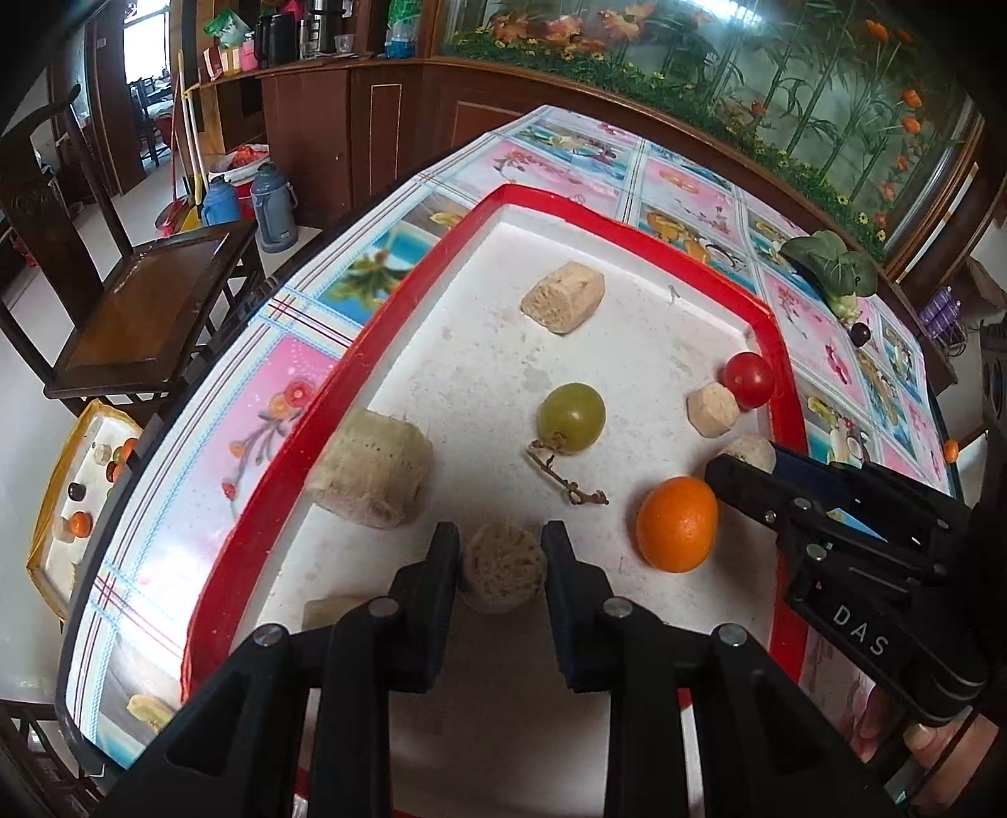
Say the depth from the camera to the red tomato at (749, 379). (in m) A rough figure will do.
0.17 metres.

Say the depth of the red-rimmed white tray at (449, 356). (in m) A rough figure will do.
0.17 metres.

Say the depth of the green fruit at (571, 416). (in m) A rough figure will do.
0.14 metres.

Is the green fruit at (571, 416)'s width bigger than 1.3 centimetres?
Yes

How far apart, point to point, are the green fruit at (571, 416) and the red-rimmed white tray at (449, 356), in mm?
That's roughly 62 millimetres.

